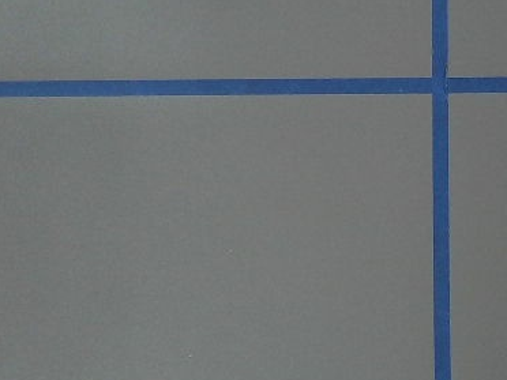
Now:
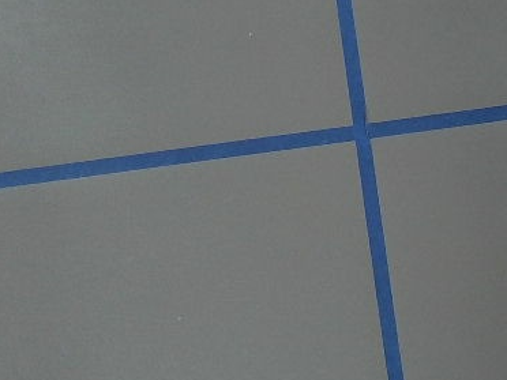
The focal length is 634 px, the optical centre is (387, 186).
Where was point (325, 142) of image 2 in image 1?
[400, 91]
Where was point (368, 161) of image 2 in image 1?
[443, 116]
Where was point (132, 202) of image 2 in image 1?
[199, 127]
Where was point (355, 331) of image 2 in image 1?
[406, 289]
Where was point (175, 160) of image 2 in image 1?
[246, 90]
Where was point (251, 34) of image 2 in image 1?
out of view
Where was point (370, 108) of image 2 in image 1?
[451, 62]
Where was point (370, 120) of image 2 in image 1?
[450, 74]
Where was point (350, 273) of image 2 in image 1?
[409, 229]
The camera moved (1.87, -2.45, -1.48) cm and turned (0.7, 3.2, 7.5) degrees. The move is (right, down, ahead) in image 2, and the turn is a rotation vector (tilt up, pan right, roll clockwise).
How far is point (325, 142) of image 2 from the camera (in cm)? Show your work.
Match in image 1: (400, 91)
Lens distortion: small
Corrected for the turn = (400, 91) rotated by (-0.7, -3.2, -7.5) degrees = (353, 100)
Disparity in y = 100 - 142 = -42 px
Pixels from centre = 100 - 186 = -86 px
Depth = (focal length * move down - pixels from centre * move ahead) / disparity = (634 * (-2.45) - (-86) * (-1.48)) / (-42) = (-1553.3 - 127.28) / (-42) = -1680.58 / (-42) = 40.0 cm
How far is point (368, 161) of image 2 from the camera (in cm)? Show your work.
Match in image 1: (443, 116)
Lens distortion: small
Corrected for the turn = (443, 116) rotated by (-0.7, -3.2, -7.5) degrees = (398, 120)
Disparity in y = 120 - 161 = -41 px
Pixels from centre = 120 - 186 = -66 px
Depth = (focal length * move down - pixels from centre * move ahead) / disparity = (634 * (-2.45) - (-66) * (-1.48)) / (-41) = (-1553.3 - 97.68) / (-41) = -1650.98 / (-41) = 40.3 cm
